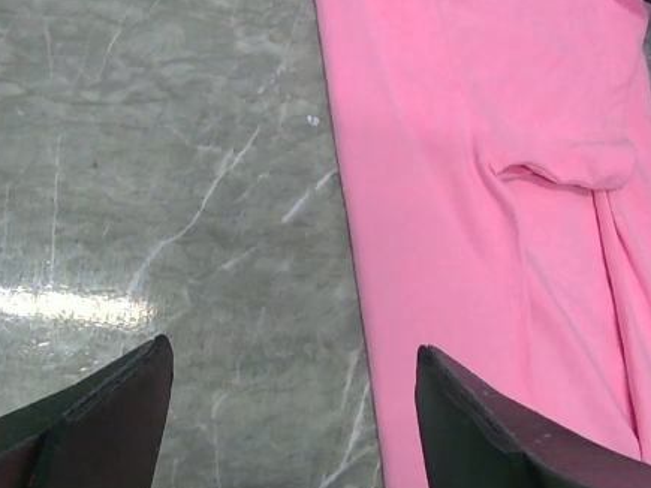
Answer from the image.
### Looking at the gripper, is the pink cloth @ column 518, row 249 off to its left or its right?
Right.

### Distance the end effector must still advance to come level with the pink cloth @ column 518, row 249 in cm?
17.9 cm.

